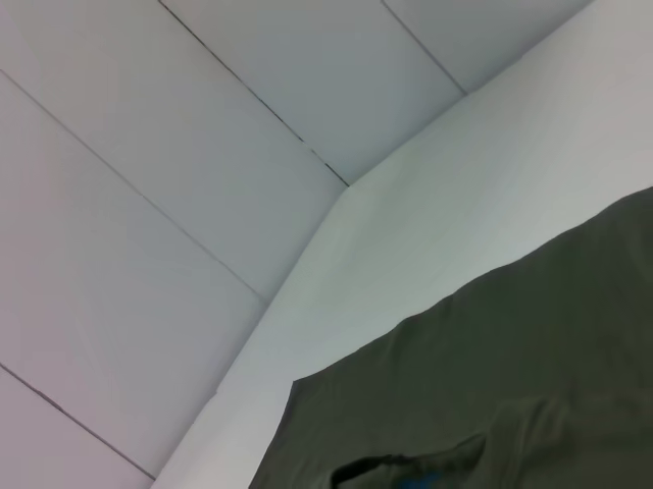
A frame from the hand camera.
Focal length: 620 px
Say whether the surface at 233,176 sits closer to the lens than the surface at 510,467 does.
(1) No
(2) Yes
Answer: (1)
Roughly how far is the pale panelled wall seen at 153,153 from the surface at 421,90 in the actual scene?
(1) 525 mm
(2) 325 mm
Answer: (1)
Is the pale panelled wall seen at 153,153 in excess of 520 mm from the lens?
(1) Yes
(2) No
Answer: (1)
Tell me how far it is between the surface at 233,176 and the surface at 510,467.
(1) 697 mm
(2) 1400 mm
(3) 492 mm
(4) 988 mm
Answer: (4)
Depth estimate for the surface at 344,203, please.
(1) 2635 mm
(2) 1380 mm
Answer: (2)
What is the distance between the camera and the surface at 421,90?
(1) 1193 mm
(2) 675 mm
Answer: (1)
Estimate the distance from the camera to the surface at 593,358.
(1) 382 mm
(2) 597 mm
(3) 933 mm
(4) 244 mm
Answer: (1)
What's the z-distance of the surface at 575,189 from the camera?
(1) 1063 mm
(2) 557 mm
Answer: (2)
